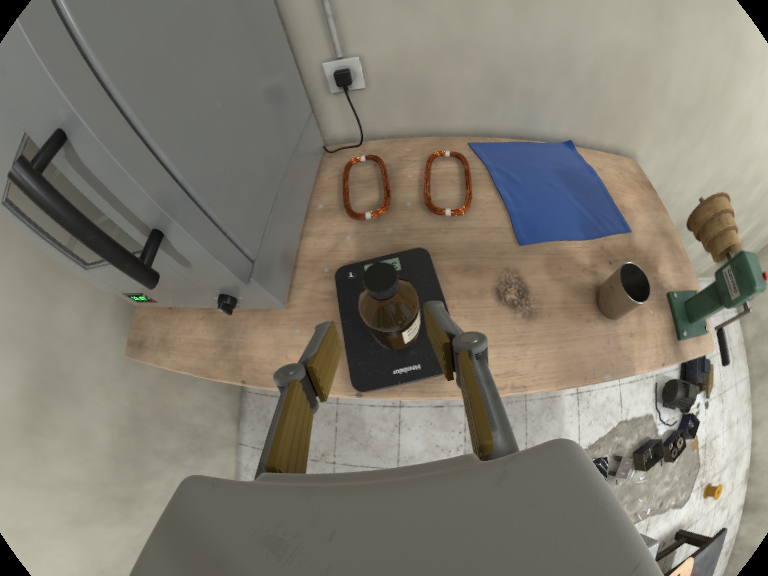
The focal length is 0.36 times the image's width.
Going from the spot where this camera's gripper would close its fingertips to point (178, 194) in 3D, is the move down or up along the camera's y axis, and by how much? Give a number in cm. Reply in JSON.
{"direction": "up", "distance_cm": 12.8}

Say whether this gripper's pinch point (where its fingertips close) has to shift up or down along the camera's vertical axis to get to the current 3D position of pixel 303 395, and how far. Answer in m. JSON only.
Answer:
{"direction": "down", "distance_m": 0.018}

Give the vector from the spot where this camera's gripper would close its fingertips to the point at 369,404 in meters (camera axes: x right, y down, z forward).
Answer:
(-0.066, 0.512, 1.034)

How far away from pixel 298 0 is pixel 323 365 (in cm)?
64.5

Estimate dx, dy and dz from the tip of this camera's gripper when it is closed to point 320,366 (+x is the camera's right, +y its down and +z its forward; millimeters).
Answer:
(-32, 9, -29)

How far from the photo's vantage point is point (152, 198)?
0.593 ft

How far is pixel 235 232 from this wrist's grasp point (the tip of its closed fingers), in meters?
0.26

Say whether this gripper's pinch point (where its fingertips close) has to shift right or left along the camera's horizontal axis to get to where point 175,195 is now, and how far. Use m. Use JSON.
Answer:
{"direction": "left", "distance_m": 0.209}

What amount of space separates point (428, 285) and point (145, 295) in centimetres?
59.1

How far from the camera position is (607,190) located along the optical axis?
49.6 centimetres

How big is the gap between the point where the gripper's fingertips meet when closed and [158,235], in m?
0.26

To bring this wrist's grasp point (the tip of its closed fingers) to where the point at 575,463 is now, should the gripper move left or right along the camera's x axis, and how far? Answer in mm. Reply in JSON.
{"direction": "right", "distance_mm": 37}

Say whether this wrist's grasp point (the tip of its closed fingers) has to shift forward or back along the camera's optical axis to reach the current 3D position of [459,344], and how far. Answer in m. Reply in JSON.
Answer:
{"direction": "back", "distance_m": 0.050}

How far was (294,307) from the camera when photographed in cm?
47.5

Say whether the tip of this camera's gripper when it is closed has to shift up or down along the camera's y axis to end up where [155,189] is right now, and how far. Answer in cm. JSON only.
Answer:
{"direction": "up", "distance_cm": 12.5}

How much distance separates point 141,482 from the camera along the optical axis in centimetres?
52.5

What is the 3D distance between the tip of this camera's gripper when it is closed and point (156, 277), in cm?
24.6

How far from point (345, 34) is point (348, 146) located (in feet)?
0.98

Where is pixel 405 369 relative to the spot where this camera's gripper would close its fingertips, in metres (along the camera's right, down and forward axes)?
(0.033, 0.086, 0.218)

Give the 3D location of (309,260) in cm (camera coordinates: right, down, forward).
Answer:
(-14.4, -5.3, 51.4)
